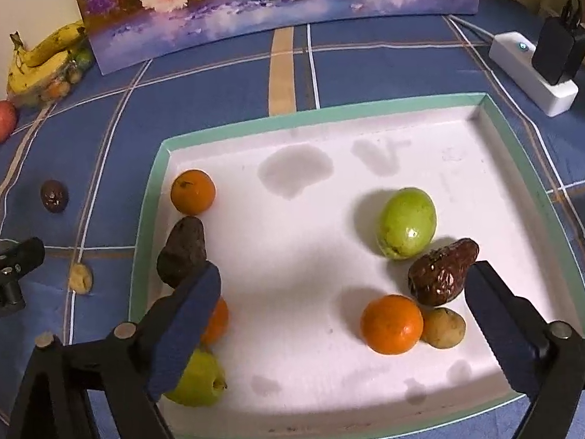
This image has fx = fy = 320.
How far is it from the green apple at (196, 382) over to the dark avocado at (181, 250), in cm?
8.4
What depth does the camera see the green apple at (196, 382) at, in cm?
13.3
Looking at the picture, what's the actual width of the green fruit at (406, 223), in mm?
36
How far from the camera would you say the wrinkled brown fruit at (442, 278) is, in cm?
16.7
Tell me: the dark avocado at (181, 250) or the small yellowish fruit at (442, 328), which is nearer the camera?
small yellowish fruit
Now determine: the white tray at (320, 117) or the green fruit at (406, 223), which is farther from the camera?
white tray
